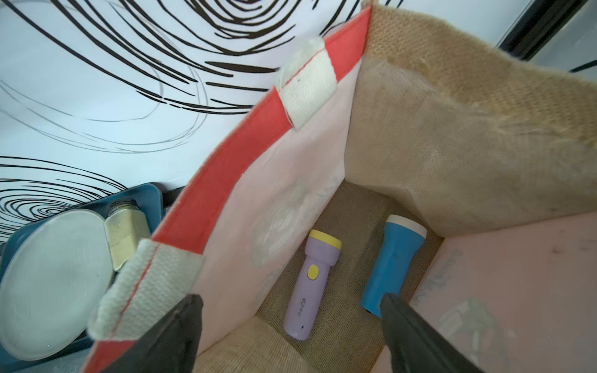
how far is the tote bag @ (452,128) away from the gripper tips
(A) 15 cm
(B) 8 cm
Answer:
A
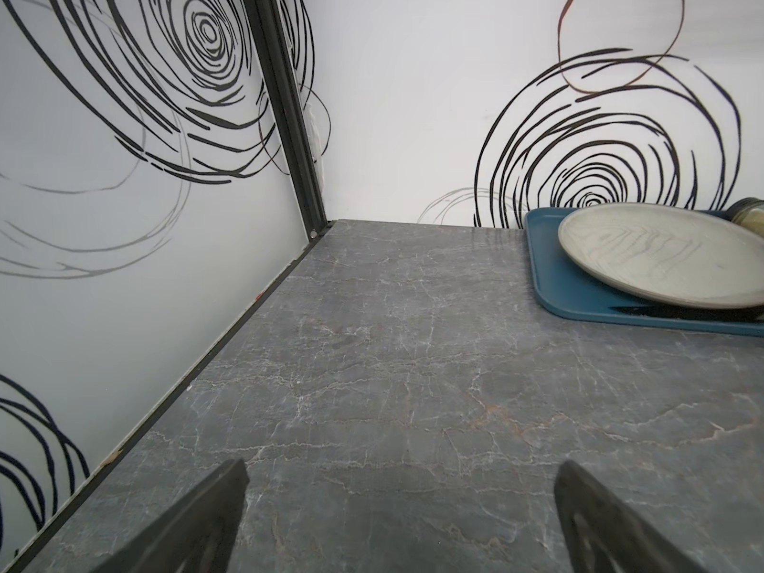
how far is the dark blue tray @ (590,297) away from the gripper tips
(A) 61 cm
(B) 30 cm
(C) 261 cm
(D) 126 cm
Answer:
B
